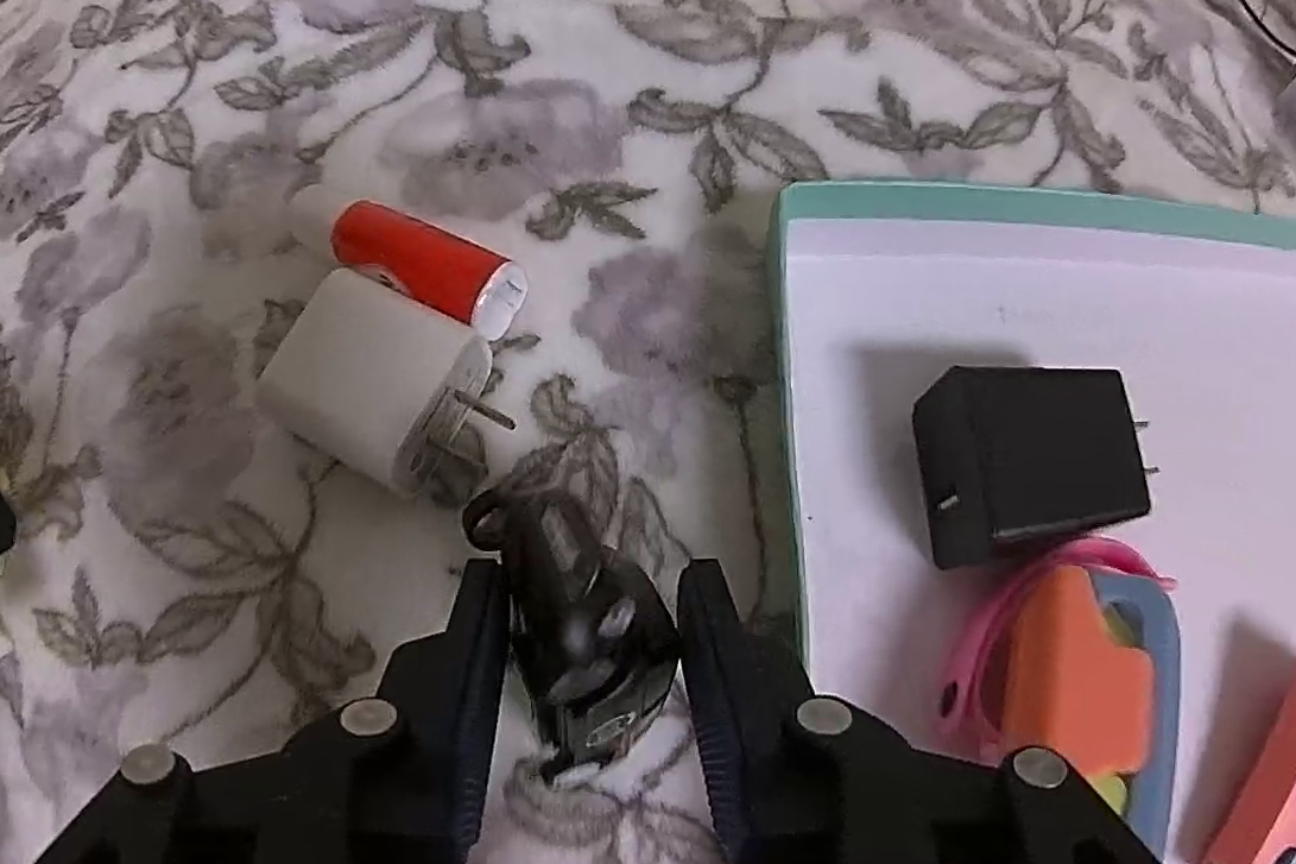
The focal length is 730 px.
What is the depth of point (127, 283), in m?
0.207
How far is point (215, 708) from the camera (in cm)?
15.8
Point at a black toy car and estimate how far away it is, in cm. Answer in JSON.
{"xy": [583, 634], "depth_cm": 10.7}
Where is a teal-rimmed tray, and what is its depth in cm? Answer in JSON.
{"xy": [1062, 206], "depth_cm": 16.2}
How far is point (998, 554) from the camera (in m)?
0.138
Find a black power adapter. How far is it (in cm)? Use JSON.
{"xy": [1026, 462], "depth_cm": 13.5}
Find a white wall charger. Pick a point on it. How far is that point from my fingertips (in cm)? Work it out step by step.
Where the fingertips would meet: at (590, 595), depth ≈ 12.9 cm
White wall charger: at (381, 397), depth ≈ 15.8 cm
Forward = object depth − fingertip depth = 15.8 − 12.9 = 2.9 cm
Right of the fingertips ≈ -4.6 cm
Down from the fingertips ≈ -3.6 cm
Total distance = √(forward² + right² + down²) = √(2.9² + (-4.6)² + (-3.6)²) = 6.5 cm
